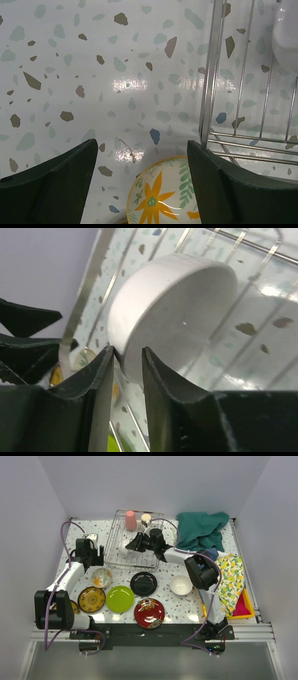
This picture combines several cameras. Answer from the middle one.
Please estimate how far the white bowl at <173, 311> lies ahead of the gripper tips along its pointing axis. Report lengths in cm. 4.6 centimetres.
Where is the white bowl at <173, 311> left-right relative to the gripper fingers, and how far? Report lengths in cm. 4.0 centimetres to the right.
